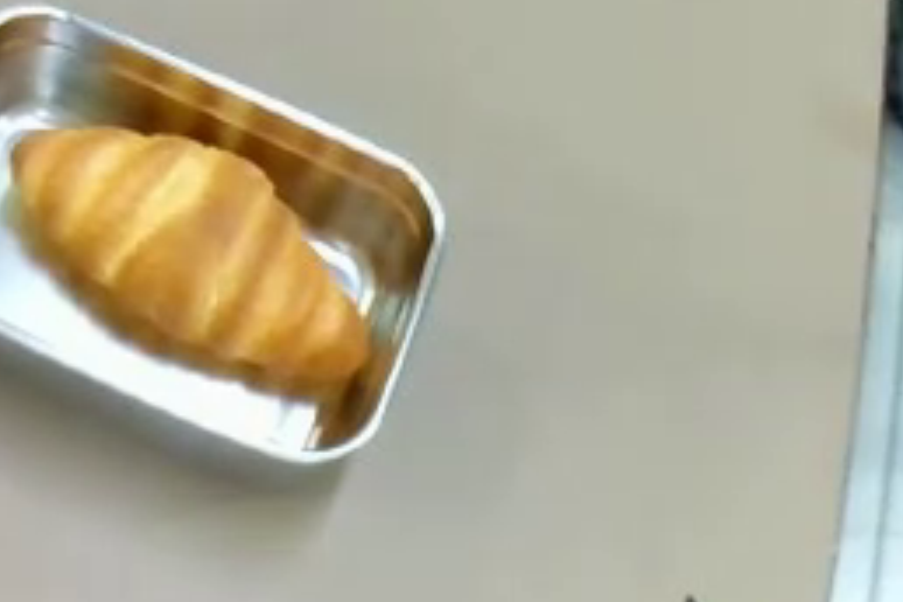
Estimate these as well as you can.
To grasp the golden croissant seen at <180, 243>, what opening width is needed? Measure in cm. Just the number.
7.4

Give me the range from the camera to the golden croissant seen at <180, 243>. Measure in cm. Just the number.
43.7

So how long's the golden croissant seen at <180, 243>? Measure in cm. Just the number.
13.0

